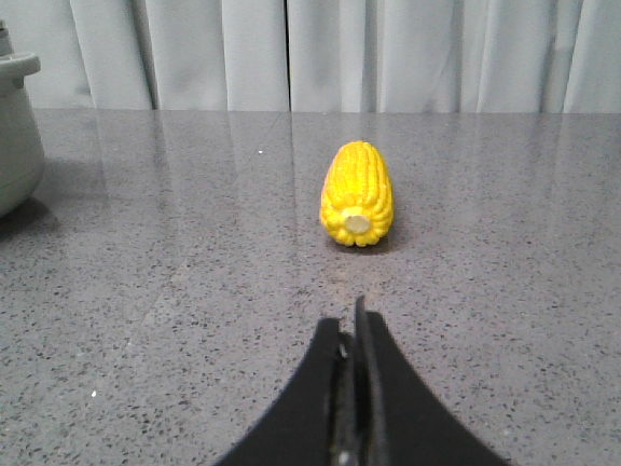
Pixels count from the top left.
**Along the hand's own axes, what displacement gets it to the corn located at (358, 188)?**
7 mm to the right, 41 mm down, 245 mm forward

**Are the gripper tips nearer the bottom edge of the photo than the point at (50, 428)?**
No

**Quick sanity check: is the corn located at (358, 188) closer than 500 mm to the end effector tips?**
Yes

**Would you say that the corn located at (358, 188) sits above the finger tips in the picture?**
Yes

